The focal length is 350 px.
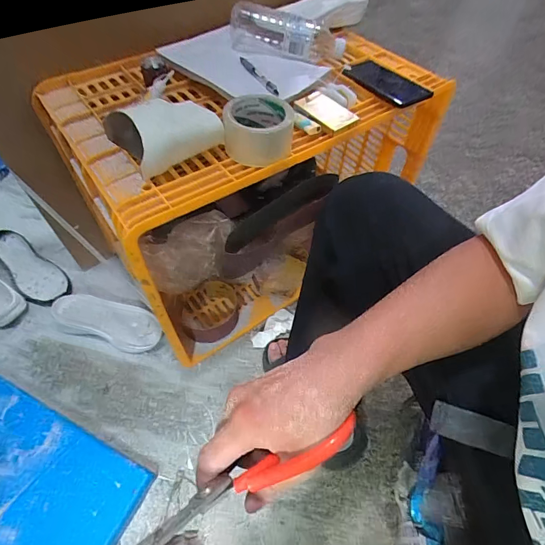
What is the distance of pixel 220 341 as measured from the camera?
83.6cm

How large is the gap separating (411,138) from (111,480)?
0.891 meters

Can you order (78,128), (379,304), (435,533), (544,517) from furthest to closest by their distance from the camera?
(78,128)
(435,533)
(379,304)
(544,517)

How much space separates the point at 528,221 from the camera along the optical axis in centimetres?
27.2

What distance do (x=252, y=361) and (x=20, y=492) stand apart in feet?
1.557

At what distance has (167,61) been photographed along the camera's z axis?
1.972 ft

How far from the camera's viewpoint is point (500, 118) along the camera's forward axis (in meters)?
1.401

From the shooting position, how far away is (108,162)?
50.0cm

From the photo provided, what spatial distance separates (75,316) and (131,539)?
471mm

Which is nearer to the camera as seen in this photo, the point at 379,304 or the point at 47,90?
the point at 379,304

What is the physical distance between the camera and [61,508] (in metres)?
0.605

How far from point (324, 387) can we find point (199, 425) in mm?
564

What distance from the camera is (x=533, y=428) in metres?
0.239

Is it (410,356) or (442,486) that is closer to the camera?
(410,356)

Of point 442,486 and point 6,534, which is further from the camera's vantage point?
point 6,534

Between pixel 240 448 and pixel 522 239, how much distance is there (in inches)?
10.53

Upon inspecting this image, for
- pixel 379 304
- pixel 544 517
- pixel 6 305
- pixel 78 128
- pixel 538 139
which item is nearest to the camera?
pixel 544 517

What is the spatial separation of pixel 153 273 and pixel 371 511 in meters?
0.633

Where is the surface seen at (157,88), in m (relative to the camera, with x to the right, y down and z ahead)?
(-0.183, -0.291, 0.557)

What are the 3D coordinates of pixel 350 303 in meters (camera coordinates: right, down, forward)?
(0.112, 0.044, 0.504)

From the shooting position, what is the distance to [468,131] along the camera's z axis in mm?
1305

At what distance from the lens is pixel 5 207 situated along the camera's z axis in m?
1.038

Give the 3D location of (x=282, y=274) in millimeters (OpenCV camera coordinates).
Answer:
(28, 4, 928)
